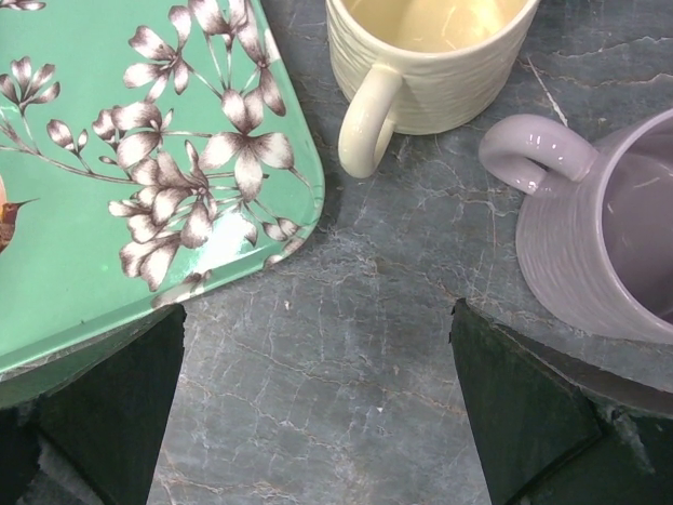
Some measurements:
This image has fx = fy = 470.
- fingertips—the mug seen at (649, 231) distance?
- 0.207 m
